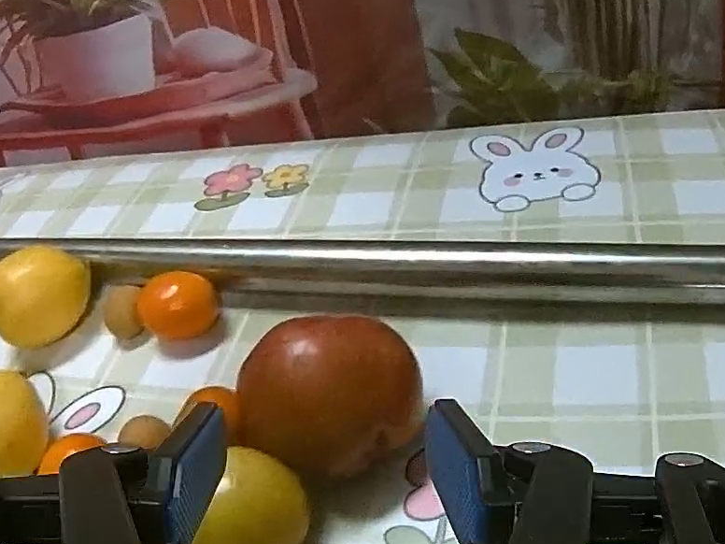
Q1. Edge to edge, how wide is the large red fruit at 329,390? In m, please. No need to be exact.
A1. 0.07 meters

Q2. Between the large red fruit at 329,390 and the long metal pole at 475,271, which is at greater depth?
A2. The long metal pole

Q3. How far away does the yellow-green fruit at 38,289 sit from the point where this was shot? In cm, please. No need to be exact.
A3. 36 centimeters

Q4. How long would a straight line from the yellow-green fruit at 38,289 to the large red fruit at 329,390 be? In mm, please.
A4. 194 millimeters

